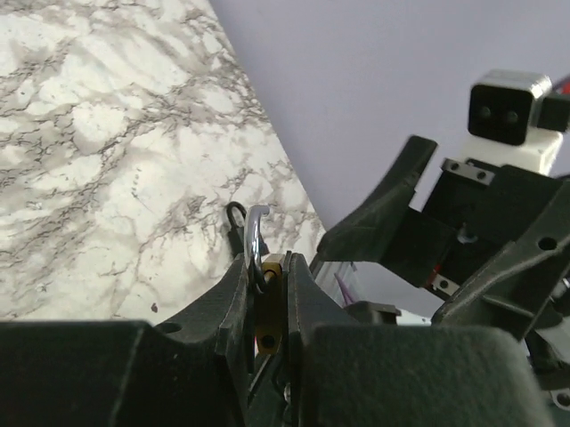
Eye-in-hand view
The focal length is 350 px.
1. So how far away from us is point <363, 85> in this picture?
65.3 centimeters.
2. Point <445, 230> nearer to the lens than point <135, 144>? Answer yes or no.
Yes.
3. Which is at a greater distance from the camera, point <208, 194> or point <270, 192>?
Point <270, 192>.
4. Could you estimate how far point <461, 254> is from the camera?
24.7 centimeters.
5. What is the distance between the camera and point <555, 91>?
22.4 centimeters.
